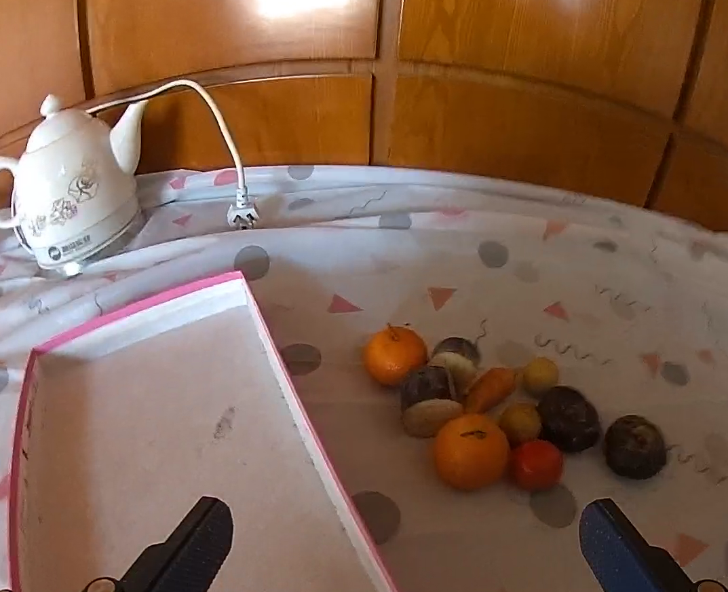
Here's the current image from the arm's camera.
(1) Now find how far the surface at [176, 119] is from the surface at [625, 128]. In millimetres, please. Just the number.
Solution: 565
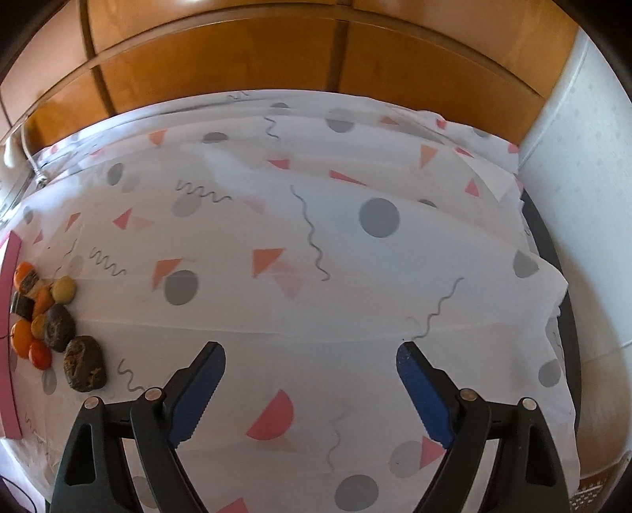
(2) Now find how far the surface at [325, 89] is from the surface at [412, 267]. In millimetres, please. Just the number.
Solution: 288
